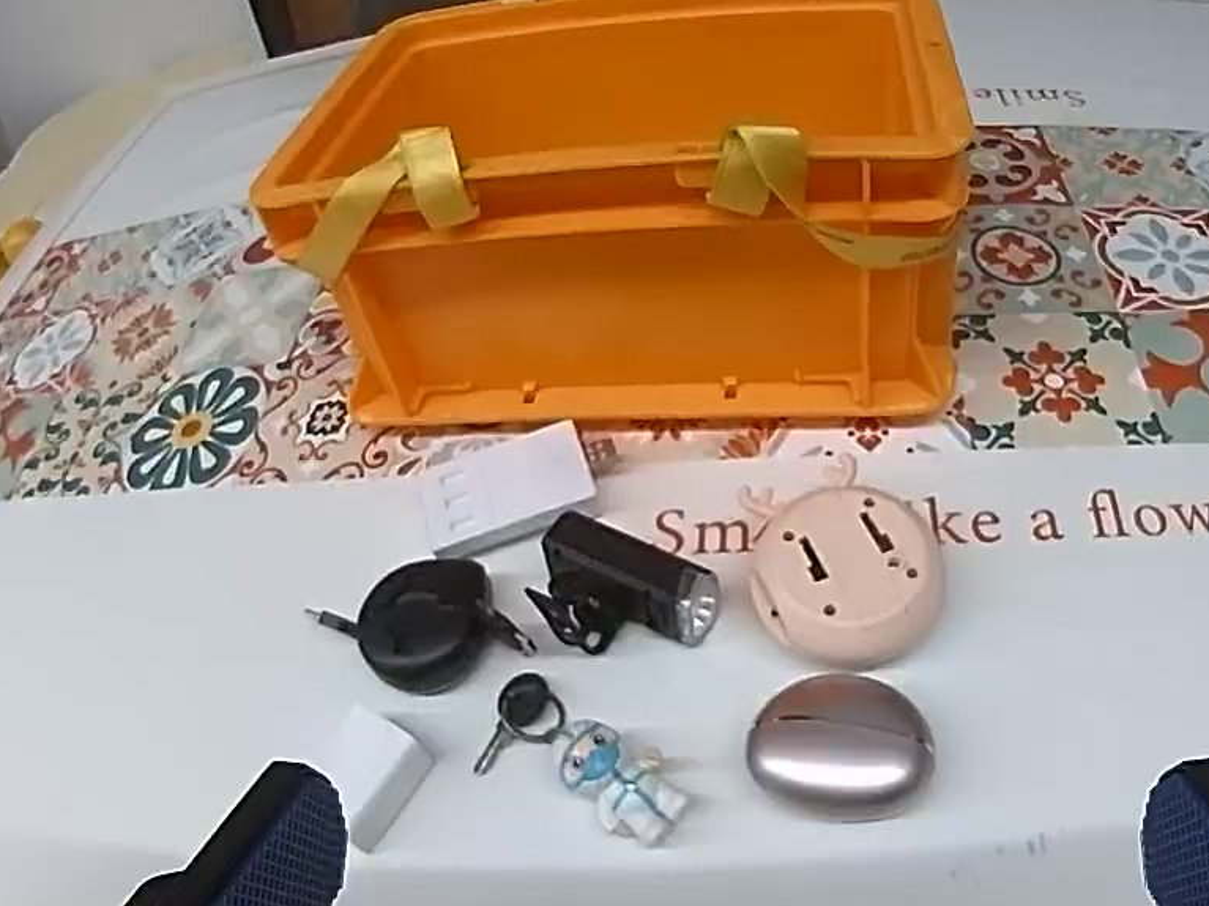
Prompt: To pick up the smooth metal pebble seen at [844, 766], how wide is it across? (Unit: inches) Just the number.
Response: 2.5

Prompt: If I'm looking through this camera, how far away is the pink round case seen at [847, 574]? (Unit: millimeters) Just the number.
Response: 351

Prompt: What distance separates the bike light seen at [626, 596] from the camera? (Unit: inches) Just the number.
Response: 14.5

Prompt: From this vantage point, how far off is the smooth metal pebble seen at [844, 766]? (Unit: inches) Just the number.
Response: 12.3

